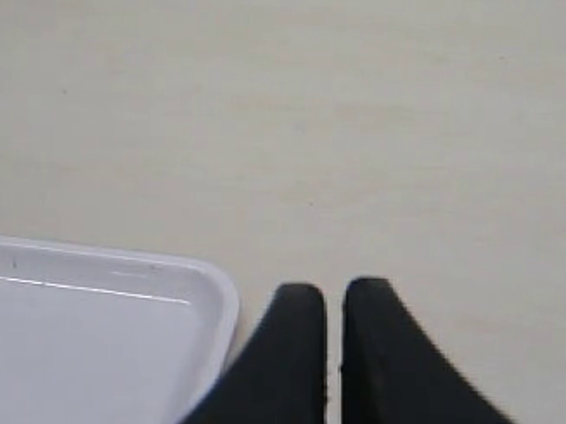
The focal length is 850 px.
Would you say the point at (457, 265) is behind the point at (130, 102), depth-wise, from the camera's view?

no

Depth comparison between the point at (447, 374) and the point at (196, 2): which is farther? Answer in a sentence.

The more distant is the point at (196, 2).

What is the direct line distance between the point at (134, 256) and the point at (196, 2)? Tell me briefly.

~29.8 centimeters

Camera-to-point at (281, 331) range? Tell me briefly.

Roughly 9.9 centimeters from the viewpoint.

Looking at this photo, what's the depth of the point at (134, 256)? Tell me briefly.

39.8 centimeters, roughly.

Let me know the depth of the point at (116, 376). Answer in a sentence.

I'd say 36.4 centimeters.

